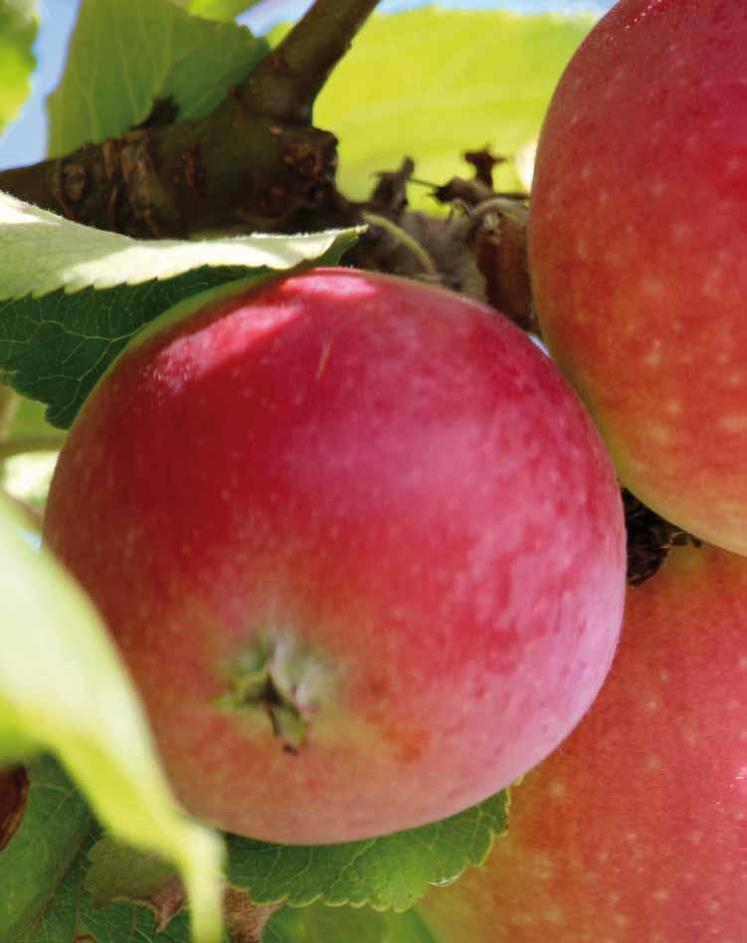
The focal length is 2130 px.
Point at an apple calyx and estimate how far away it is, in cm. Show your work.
Pixel: (280, 685)
Edges: (246, 650), (311, 718)
Apparent size = √((311 − 246)² + (718 − 650)²) = 94 px
Physical size ≈ 1.1 cm
Distance = focal length × physical size / apparent size = 2130 × 1.1 / 94 = 24.9 cm
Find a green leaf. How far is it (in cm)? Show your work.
Pixel: (369, 862)
Edges: (232, 882), (504, 829)
Apparent size = √((504 − 232)² + (882 − 829)²) = 277 px
Physical size ≈ 4.1 cm
Distance = focal length × physical size / apparent size = 2130 × 4.1 / 277 = 31.5 cm
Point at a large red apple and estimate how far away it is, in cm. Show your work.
Pixel: (343, 552)
Edges: (180, 321), (506, 783)
Apparent size = √((506 − 180)² + (783 − 321)²) = 565 px
Physical size ≈ 6.9 cm
Distance = focal length × physical size / apparent size = 2130 × 6.9 / 565 = 26.0 cm
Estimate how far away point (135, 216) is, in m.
0.359
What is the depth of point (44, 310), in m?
0.312
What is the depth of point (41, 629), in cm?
17.1
